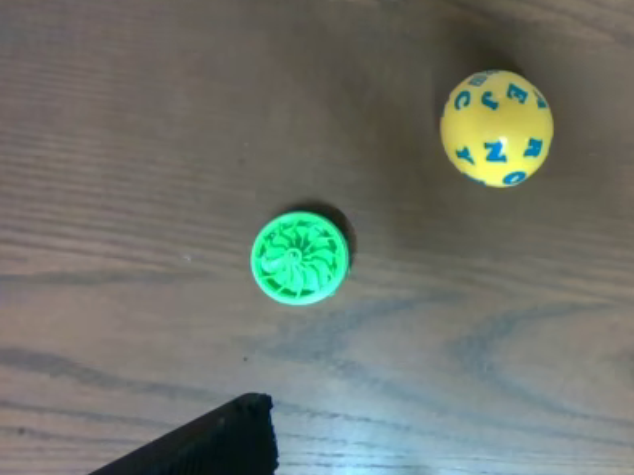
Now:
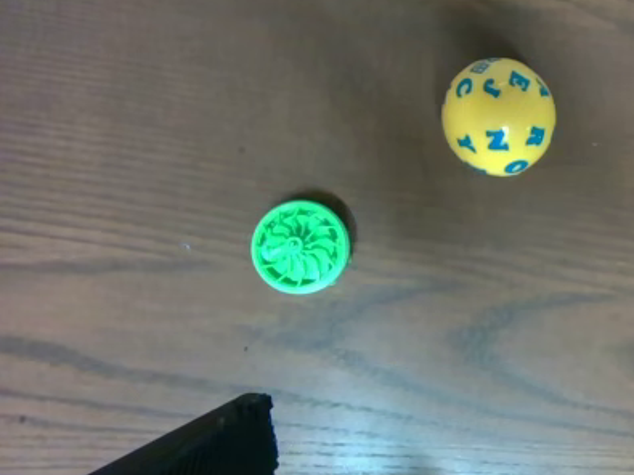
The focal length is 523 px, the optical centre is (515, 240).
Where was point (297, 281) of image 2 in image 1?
[297, 292]
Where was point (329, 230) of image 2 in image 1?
[329, 241]
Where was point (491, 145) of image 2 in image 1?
[490, 156]
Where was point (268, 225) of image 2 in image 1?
[268, 236]
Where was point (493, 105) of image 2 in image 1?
[491, 117]
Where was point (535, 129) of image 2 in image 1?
[532, 140]
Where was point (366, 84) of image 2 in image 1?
[365, 96]
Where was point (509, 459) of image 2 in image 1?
[508, 469]
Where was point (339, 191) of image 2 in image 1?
[338, 202]
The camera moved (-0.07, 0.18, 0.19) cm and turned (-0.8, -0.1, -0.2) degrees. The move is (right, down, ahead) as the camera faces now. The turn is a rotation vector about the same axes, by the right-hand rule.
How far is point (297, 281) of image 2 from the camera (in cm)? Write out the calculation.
Same point in image 1: (297, 292)
Lens distortion: small
With the camera's turn undone = (297, 292) rotated by (0.8, 0.1, 0.2) degrees = (298, 284)
Parallax in y = 284 - 281 = 3 px, too small to triangulate
Estimated depth ≈ 28.6 cm
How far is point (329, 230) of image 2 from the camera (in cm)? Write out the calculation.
Same point in image 1: (329, 241)
Lens distortion: small
With the camera's turn undone = (329, 241) rotated by (0.8, 0.1, 0.2) degrees = (330, 233)
Parallax in y = 233 - 230 = 3 px, too small to triangulate
Estimated depth ≈ 28.9 cm
